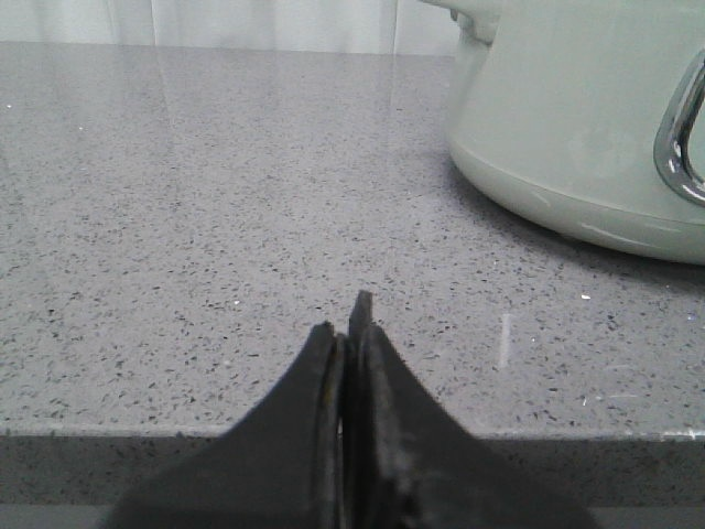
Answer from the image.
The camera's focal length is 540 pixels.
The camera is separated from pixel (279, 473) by 6.3 centimetres.
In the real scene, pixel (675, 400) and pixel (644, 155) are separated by 10.3 centimetres, point to point.
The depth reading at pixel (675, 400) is 19.4 centimetres.
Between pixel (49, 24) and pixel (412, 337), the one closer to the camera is pixel (412, 337).
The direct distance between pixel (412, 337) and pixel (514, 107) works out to 13.0 centimetres.
